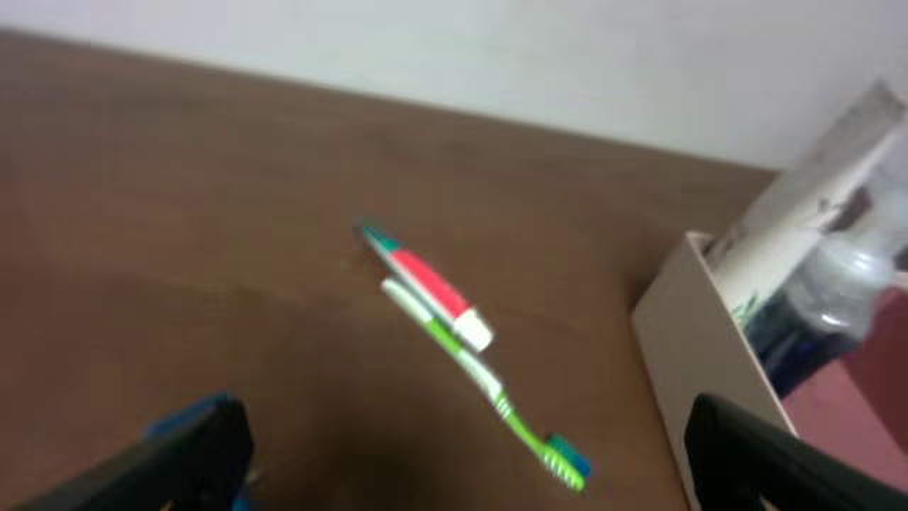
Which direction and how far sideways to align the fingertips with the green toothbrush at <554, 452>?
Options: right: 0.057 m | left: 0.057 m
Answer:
right: 0.057 m
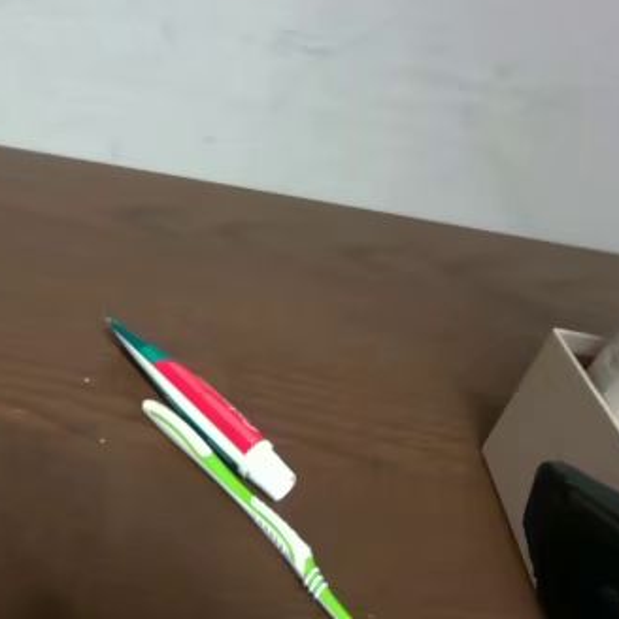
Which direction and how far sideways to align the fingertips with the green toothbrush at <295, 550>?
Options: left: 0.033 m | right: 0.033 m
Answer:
right: 0.033 m
